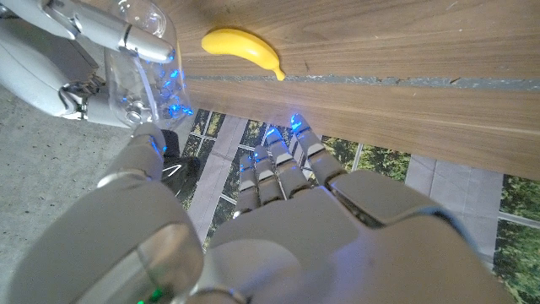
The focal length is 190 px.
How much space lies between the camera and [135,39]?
138 mm

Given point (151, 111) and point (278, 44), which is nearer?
point (151, 111)

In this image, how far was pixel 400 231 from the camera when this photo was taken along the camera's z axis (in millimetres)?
52

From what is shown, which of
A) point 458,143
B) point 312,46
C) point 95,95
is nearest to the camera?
point 95,95

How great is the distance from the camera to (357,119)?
1.351 ft

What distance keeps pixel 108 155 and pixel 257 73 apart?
2.330 feet

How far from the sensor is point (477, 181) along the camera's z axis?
38.4 centimetres

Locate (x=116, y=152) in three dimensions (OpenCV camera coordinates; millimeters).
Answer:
(-607, -15, 769)

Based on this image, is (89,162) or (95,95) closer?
(95,95)

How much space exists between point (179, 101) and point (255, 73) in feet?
0.85

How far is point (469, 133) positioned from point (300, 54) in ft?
0.97

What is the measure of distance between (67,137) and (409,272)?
3.066 ft

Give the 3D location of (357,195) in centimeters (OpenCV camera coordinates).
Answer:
(3.4, 1.3, 7.0)

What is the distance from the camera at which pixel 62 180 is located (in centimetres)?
65.9

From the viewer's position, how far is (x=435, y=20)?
18.3 cm

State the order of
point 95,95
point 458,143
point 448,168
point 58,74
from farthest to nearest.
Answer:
point 448,168, point 458,143, point 95,95, point 58,74

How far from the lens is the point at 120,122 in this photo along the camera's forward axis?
0.592 feet

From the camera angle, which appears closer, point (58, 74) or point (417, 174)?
point (58, 74)

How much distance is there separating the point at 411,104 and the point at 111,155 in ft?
3.18

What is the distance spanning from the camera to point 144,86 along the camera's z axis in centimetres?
16.4

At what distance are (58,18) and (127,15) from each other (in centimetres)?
6.5

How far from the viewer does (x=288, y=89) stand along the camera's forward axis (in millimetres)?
422

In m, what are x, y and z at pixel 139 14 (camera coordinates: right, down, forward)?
(-0.122, -0.125, 0.182)
